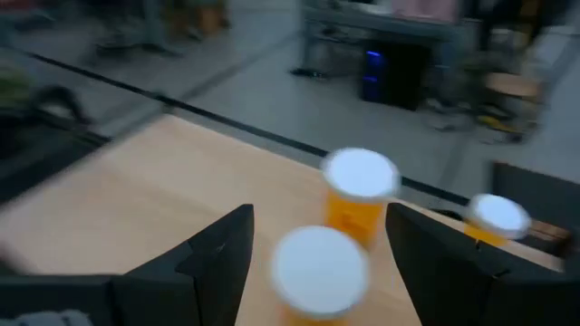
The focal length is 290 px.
Need the farther of the spot at pixel <273, 174> and the spot at pixel <243, 14> from the camera. Reply in plain English. -> Between the spot at pixel <273, 174> and the spot at pixel <243, 14>, the greater distance from the camera belongs to the spot at pixel <243, 14>.
Estimate the distance that separates the spot at pixel <243, 14> and the spot at pixel <64, 43>. Measure in feet. Reply in plain English. -> The vector from the spot at pixel <243, 14> to the spot at pixel <64, 43> has a length of 7.2 ft.
Tell me if the spot at pixel <55, 262> is nearer to the camera than 0.4 ft. Write 1 for yes and 0 for no. -> 0
The spot at pixel <64, 43> is how far from the camera in feet? Reply in plain English. -> In camera coordinates, the spot at pixel <64, 43> has a depth of 10.4 ft.
Is the spot at pixel <522, 81> nearer the camera than the spot at pixel <252, 282>, or is it the reverse? Reply in plain English. -> When the spot at pixel <522, 81> and the spot at pixel <252, 282> are compared by distance to the camera, the closer is the spot at pixel <252, 282>.
Check whether the distance from the camera to the spot at pixel <525, 95> is below 4 ft. Write 1 for yes and 0 for no. -> 0
